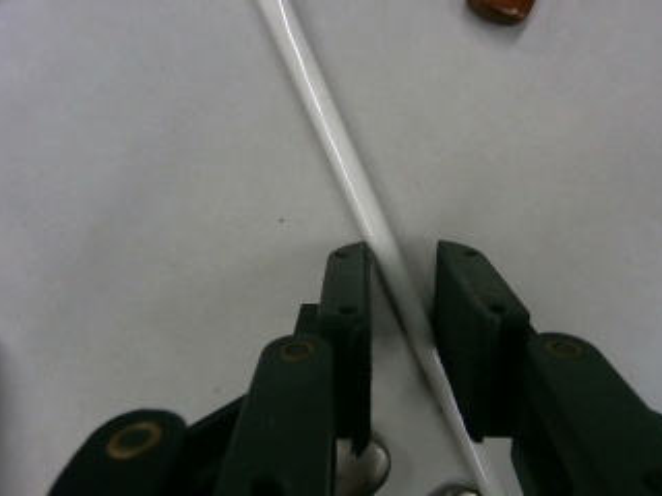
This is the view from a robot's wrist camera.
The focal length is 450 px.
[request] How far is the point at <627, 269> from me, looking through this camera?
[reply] 10.6 centimeters.
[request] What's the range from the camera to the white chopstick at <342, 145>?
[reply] 10.8 centimeters.
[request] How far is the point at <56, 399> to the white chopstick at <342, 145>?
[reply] 9.3 centimeters.
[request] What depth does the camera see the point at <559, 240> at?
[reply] 10.7 centimeters.
